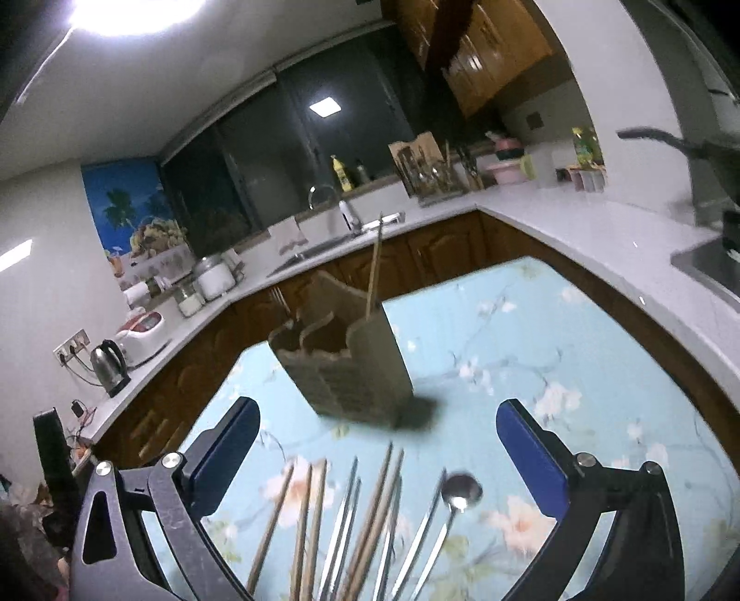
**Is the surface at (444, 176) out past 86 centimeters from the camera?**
Yep.

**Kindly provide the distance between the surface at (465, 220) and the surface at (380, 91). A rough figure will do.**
123 centimeters.

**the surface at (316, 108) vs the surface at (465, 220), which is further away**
The surface at (316, 108).

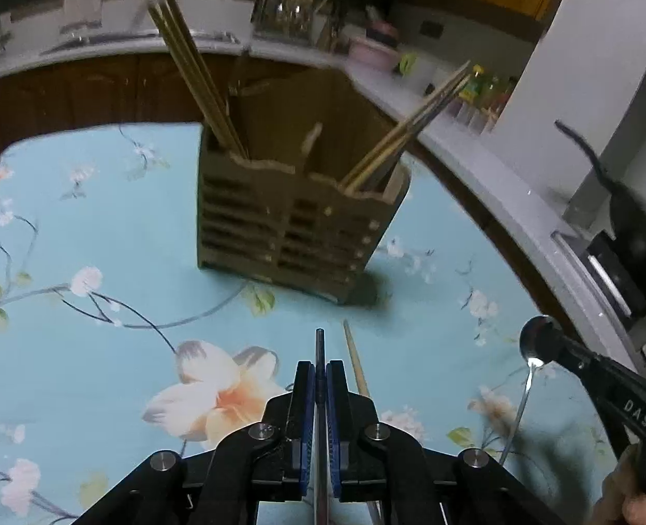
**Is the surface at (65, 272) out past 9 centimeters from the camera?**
Yep.

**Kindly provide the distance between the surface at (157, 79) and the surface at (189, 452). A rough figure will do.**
121 centimeters.

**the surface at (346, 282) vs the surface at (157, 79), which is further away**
The surface at (157, 79).

